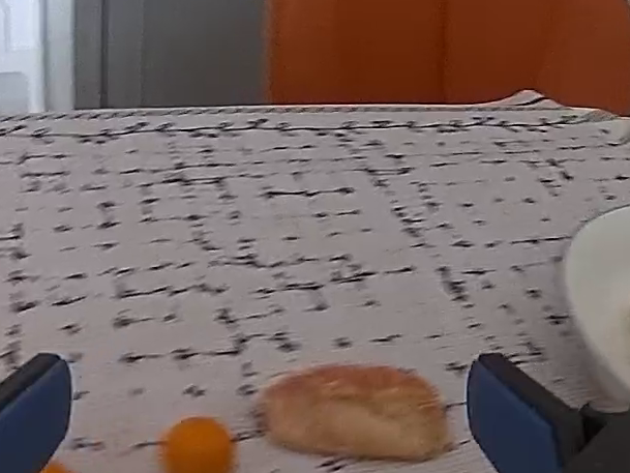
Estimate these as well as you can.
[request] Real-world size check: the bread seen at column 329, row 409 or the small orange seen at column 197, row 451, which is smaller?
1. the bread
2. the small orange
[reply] 2
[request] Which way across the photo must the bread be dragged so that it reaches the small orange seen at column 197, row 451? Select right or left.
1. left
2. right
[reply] 1
